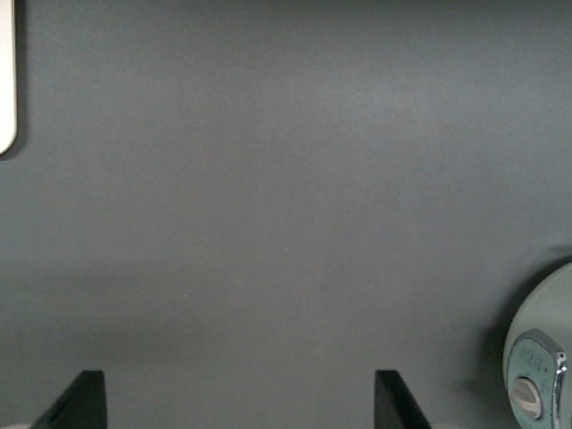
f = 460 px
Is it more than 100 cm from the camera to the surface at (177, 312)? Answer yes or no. no
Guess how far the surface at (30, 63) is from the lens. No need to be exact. around 47 cm
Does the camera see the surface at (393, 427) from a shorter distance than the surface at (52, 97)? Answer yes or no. yes
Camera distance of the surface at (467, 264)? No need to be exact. around 54 cm
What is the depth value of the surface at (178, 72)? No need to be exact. around 48 cm
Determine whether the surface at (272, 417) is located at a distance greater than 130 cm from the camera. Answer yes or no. no
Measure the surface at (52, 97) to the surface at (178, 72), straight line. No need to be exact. around 14 cm
